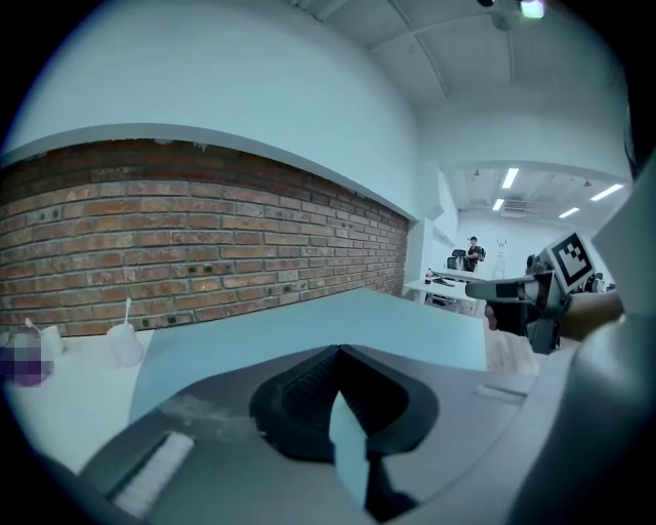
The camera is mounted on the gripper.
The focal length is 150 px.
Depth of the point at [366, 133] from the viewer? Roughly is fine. around 77 cm
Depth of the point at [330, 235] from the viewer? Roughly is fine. around 86 cm
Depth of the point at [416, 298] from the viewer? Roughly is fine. around 161 cm
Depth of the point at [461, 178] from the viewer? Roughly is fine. around 258 cm
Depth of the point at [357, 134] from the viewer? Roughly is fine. around 72 cm
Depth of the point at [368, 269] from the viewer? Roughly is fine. around 116 cm
